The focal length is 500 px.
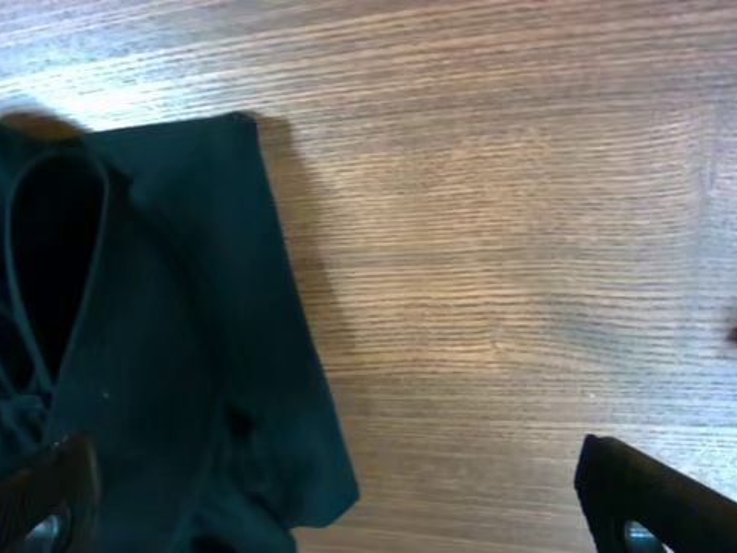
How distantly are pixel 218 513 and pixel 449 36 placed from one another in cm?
22.4

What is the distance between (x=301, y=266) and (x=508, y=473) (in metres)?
0.134

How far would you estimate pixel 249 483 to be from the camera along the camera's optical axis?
0.229 meters

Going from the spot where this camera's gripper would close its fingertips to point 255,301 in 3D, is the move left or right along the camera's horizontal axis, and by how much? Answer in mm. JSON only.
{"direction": "left", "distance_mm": 46}

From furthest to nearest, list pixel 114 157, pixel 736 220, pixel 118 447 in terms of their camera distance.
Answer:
pixel 114 157
pixel 736 220
pixel 118 447

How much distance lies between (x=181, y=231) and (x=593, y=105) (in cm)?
17.2

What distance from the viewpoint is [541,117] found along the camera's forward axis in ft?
0.629

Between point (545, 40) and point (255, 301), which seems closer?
point (545, 40)

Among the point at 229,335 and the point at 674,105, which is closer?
the point at 674,105

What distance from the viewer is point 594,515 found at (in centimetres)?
9.2

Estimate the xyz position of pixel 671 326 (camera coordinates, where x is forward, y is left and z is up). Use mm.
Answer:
(202, -121, -20)

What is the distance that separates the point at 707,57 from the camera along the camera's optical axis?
179 mm

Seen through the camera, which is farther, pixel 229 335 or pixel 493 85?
pixel 229 335

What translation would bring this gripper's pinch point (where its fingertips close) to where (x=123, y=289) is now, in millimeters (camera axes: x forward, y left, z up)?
(83, 86, 30)

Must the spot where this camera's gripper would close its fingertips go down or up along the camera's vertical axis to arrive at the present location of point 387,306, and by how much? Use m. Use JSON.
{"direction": "up", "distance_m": 0.022}

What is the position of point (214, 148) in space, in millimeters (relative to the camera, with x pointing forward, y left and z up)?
(207, 65, 54)

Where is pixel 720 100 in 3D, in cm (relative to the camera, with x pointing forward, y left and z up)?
(18.1, -12.6, 6.3)

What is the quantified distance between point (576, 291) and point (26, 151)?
0.772 feet

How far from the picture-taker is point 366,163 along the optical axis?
0.678ft

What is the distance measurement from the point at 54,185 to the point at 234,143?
75 millimetres

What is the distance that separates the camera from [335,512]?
0.779 feet

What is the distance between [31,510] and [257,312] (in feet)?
0.484

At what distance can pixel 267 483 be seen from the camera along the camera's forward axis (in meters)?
0.230

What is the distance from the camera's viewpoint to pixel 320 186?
212 millimetres

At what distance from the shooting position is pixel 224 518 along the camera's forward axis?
223 millimetres

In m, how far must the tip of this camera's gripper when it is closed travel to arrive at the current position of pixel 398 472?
0.157

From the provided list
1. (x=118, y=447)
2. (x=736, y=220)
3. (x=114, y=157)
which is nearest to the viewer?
(x=118, y=447)
